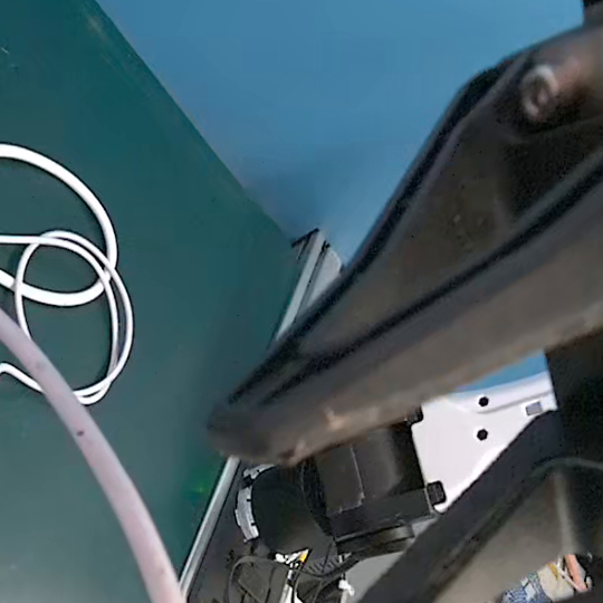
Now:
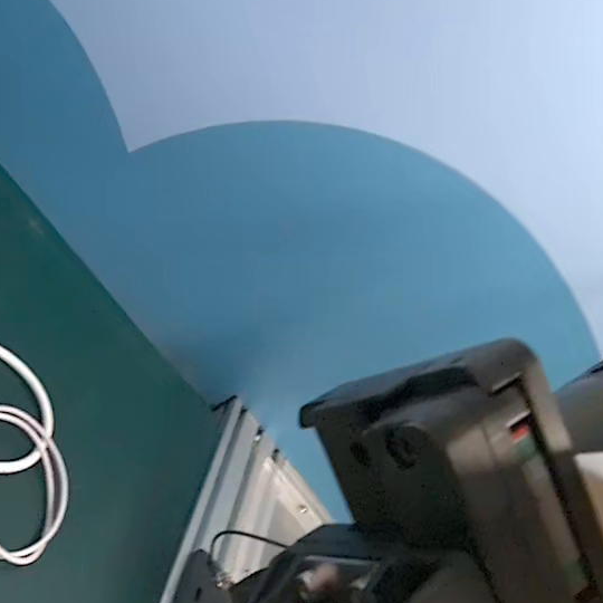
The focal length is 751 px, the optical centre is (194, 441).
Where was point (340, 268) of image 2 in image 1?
[447, 74]
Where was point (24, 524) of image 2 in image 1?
[87, 361]
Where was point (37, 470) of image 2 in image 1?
[100, 304]
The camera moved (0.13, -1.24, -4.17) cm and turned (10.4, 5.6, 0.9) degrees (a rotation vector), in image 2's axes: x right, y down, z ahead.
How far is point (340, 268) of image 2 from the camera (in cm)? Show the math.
Match in image 1: (447, 74)
Lens distortion: small, but non-square pixels can throw off triangulation
Estimated depth ≈ 67.2 cm
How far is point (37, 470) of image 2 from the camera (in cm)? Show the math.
Match in image 1: (100, 304)
Lens distortion: small, but non-square pixels can throw off triangulation
Estimated depth ≈ 54.1 cm
